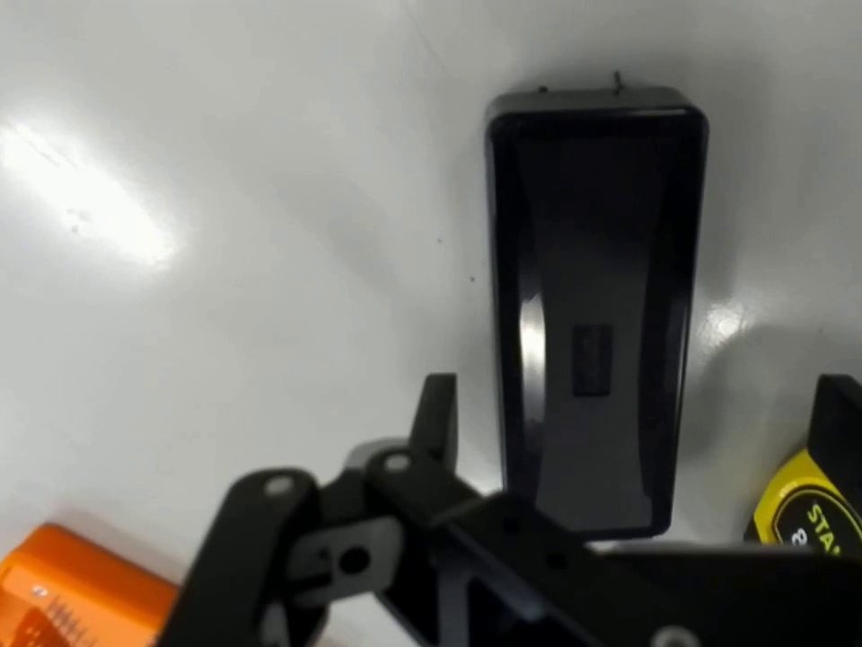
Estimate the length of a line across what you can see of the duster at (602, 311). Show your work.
Real size ≈ 4.8 cm
Endpoints: (495, 311), (690, 311)
Size in pixels = 690 - 495 = 195 px
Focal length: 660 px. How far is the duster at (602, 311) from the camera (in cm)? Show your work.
Distance from the camera = focal length * real size / size in pixels = 660 * 4.8 / 195 = 16.2 cm
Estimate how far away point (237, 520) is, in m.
0.099
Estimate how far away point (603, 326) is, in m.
0.162
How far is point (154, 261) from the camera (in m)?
0.180
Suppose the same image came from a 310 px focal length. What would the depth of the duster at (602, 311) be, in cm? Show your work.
Distance from the camera = focal length * real size / size in pixels = 310 * 4.8 / 195 = 7.6 cm
